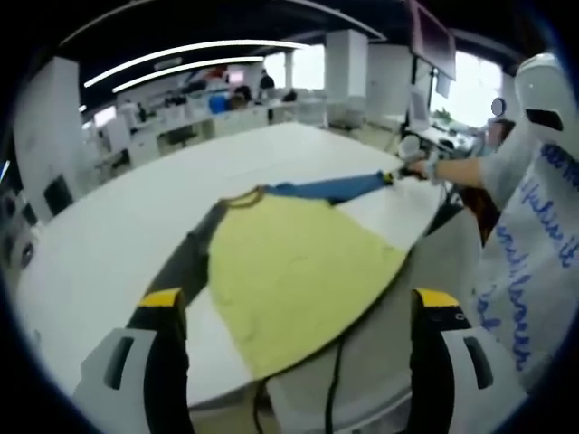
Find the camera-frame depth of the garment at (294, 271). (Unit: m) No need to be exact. Around 0.35 meters.
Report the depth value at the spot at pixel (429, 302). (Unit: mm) Around 81 millimeters.
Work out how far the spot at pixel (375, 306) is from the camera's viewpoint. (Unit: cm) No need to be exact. Around 29 centimeters.
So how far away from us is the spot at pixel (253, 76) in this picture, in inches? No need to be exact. Around 200 inches.
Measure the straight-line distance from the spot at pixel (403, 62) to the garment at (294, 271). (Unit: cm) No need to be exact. Around 530 centimeters.
